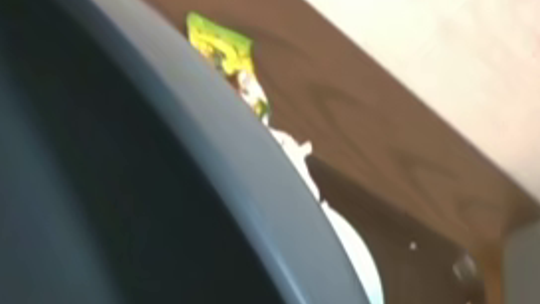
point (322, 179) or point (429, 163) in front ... point (322, 179)
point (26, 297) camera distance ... 141 mm
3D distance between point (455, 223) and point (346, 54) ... 202 mm
